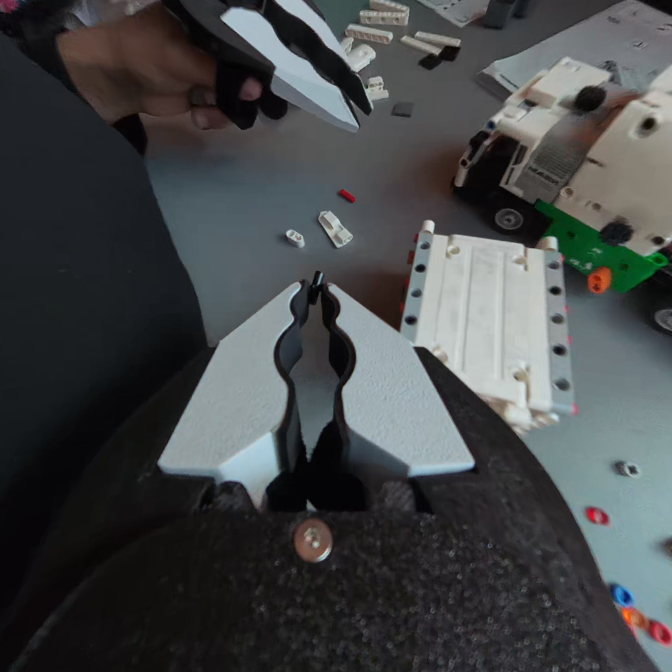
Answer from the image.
In this image, the depth of point (x=499, y=201) is roughly 8.8 inches.
In this image, the depth of the desk at (x=251, y=181) is roughly 11.0 inches.
In this image, the depth of point (x=620, y=146) is roughly 6.1 inches.
In this image, the depth of point (x=425, y=471) is roughly 2.6 inches.
